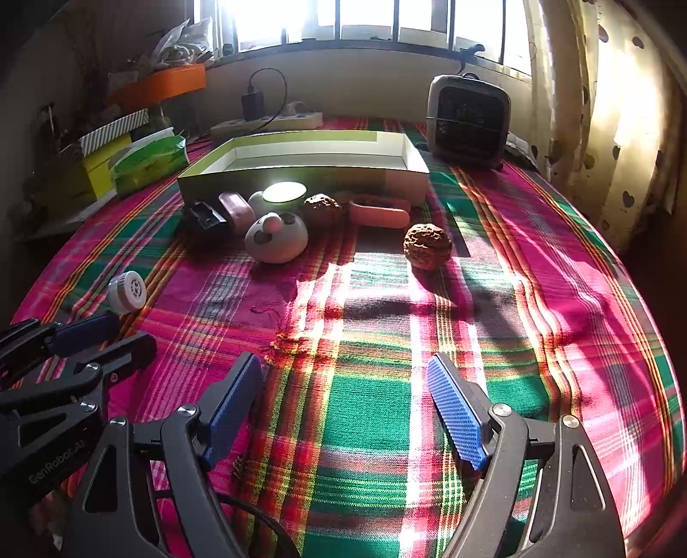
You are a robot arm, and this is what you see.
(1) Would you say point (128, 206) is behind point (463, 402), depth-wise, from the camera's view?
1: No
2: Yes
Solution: 2
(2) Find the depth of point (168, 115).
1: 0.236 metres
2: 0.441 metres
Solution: 2
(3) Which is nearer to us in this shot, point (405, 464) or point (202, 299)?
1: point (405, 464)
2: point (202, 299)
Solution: 1
